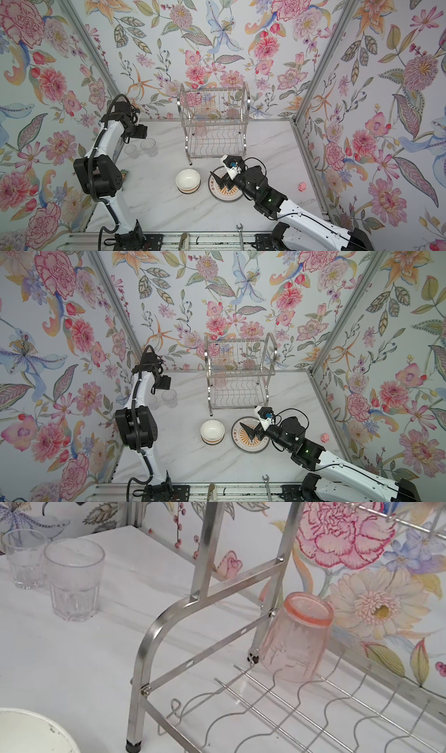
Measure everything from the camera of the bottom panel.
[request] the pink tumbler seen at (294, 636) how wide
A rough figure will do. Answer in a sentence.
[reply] A grasp on the pink tumbler seen at (294, 636) requires a jaw opening of about 0.06 meters.
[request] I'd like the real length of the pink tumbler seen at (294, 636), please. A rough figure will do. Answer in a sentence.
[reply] The longest side of the pink tumbler seen at (294, 636) is approximately 0.10 meters.
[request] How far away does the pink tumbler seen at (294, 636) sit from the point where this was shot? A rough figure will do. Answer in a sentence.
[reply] From the viewpoint of this photo, the pink tumbler seen at (294, 636) is 0.44 meters away.
